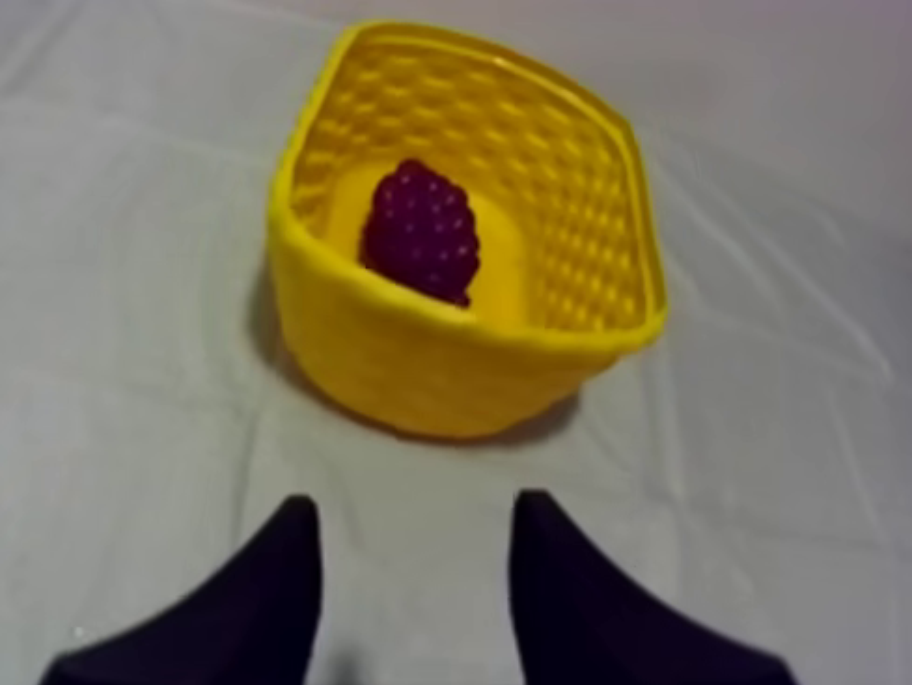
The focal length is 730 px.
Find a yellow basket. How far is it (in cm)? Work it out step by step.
Pixel: (375, 364)
Opposite edges: (278, 165), (660, 329)
Span in pixels = √((660 − 278)² + (329 − 165)²) = 416 px
Real span ≈ 17.1 cm
Distance from the camera = focal length × real span ÷ span in pixels = 730 × 17.1 ÷ 416 = 30.0 cm
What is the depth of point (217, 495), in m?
0.302
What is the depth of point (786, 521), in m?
0.406
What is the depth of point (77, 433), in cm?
29.4
